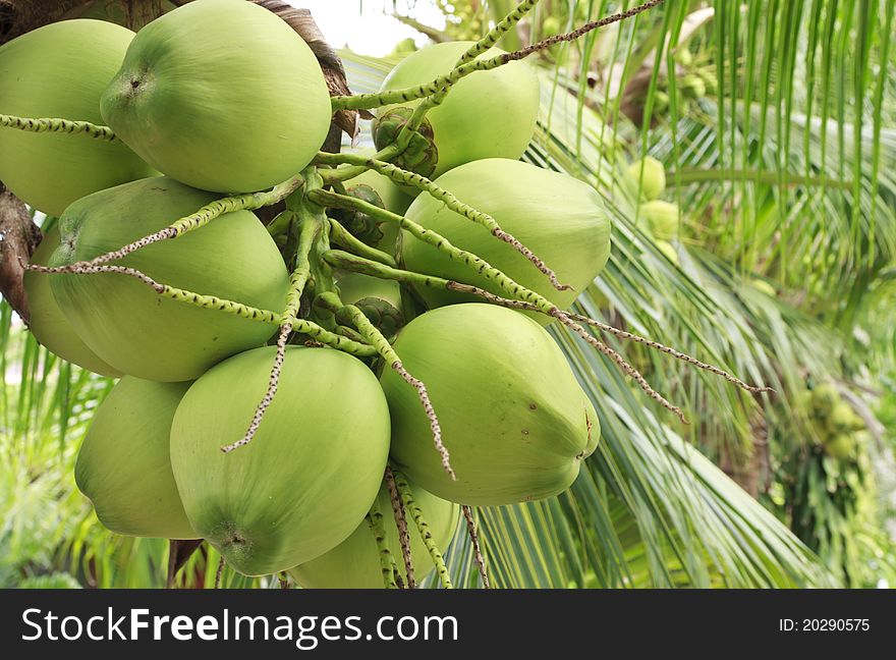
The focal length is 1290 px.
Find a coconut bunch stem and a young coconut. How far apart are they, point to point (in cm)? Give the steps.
Coconut bunch stem: pixel (521, 305), depth: about 125.7 cm
Young coconut: pixel (172, 263), depth: about 123.3 cm
Gap in the image plane: about 33.6 cm
Depth gap = 125.7 - 123.3 = 2.4 cm
Total distance = sqrt(gap in the image plane^2 + depth gap^2) = sqrt(33.6^2 + 2.4^2) = 33.7 cm
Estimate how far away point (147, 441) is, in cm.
128.8
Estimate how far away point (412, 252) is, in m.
1.319
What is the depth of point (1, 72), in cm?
132.0
